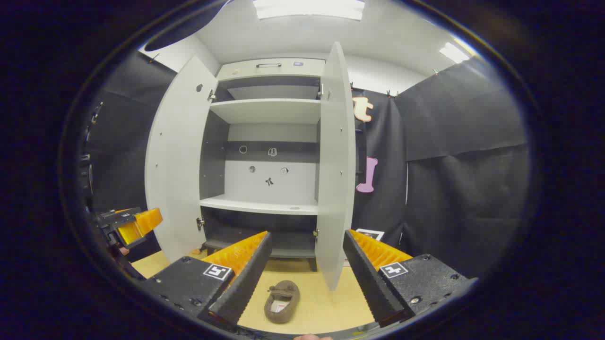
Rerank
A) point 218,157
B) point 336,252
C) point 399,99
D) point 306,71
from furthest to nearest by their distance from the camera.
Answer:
point 399,99
point 218,157
point 306,71
point 336,252

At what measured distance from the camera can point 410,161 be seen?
99.9cm

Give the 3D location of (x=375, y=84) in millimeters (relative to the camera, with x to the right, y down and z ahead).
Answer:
(737, -1042, 1163)

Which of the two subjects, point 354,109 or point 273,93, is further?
point 354,109

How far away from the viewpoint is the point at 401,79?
3.785 ft

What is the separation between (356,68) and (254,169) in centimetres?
158.8

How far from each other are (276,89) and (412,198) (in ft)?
4.15

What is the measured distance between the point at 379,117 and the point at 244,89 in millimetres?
1075

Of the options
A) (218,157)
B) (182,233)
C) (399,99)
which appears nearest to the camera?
(182,233)

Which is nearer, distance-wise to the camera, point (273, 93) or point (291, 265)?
point (291, 265)

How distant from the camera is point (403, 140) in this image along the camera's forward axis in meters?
1.05

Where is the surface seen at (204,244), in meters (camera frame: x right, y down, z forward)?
(-0.401, 0.325, 0.454)

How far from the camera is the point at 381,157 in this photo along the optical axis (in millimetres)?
1080

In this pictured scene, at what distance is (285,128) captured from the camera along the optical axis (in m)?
0.78

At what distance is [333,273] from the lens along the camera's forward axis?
0.26 metres

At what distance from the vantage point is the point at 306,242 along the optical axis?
60.1 cm

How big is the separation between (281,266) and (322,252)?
0.30 m

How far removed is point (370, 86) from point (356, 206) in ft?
4.23

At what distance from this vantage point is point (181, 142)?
0.37 metres

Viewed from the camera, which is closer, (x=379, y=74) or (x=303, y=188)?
(x=303, y=188)

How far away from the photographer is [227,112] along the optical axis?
0.60m

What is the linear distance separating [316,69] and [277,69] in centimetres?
18.1

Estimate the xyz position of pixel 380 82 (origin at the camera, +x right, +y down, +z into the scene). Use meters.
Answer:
(0.808, -1.094, 1.163)
